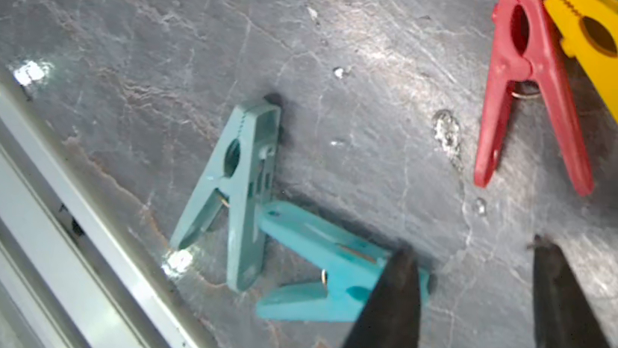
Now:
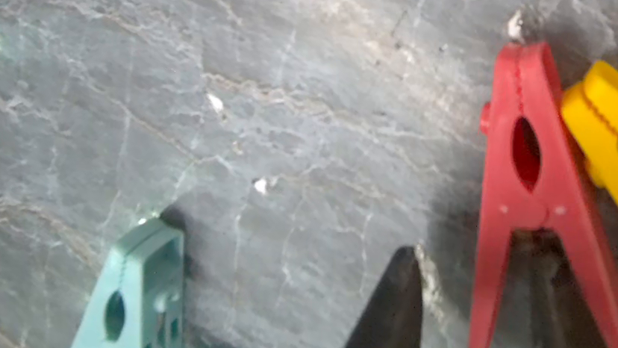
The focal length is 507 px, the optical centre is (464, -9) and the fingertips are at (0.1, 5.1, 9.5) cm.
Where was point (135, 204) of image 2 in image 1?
[247, 89]
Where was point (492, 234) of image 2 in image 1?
[495, 86]
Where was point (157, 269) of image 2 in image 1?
[262, 129]
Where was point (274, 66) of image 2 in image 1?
out of view
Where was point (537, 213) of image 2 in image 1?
[525, 70]
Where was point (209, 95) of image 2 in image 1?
[308, 8]
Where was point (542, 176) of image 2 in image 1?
[530, 44]
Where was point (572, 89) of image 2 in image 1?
out of view
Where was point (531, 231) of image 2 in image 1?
[523, 88]
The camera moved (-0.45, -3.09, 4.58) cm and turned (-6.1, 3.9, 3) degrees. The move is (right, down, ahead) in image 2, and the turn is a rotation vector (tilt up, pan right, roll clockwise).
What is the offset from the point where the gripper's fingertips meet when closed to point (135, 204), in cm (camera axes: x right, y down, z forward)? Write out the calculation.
Same point in image 1: (247, 89)
Lens distortion: small
Without the rotation = (247, 89) rotated by (6.1, -3.9, -3) degrees = (213, 48)
Parallax in y = 48 − 204 = -156 px
Pixels from centre = 48 − (-9) = 57 px
Depth = (focal length × move down − pixels from centre × move ahead) / parallax = (507 × (-3.09) − 57 × 4.58) / (-156) = (-1566.63 − 261.06) / (-156) = -1827.69 / (-156) = 11.7 cm
Right of the camera ≈ -7.6 cm
Down from the camera ≈ 4.6 cm
Offset = (right, down, depth) − fingertips = (-7.6, 4.6, 11.7) − (0.1, 5.1, 9.5) = (-7.7, -0.5, 2.2) cm
Would closing now pinch that exact spot? no
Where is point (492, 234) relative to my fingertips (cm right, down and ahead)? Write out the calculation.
Same point in image 1: (495, 86)
Lens distortion: small
Without the rotation = (495, 86) rotated by (6.1, -3.9, -3) degrees = (464, 30)
Parallax in y = 30 − 234 = -204 px
Pixels from centre = 30 − (-9) = 39 px
Depth = (focal length × move down − pixels from centre × move ahead) / parallax = (507 × (-3.09) − 39 × 4.58) / (-204) = (-1566.63 − 178.62) / (-204) = -1745.25 / (-204) = 8.6 cm
Right of the camera ≈ 0.5 cm
Down from the camera ≈ 3.8 cm
Offset = (right, down, depth) − fingertips = (0.5, 3.8, 8.6) − (0.1, 5.1, 9.5) = (0.4, -1.3, -0.9) cm
Would closing now pinch that exact spot? maybe
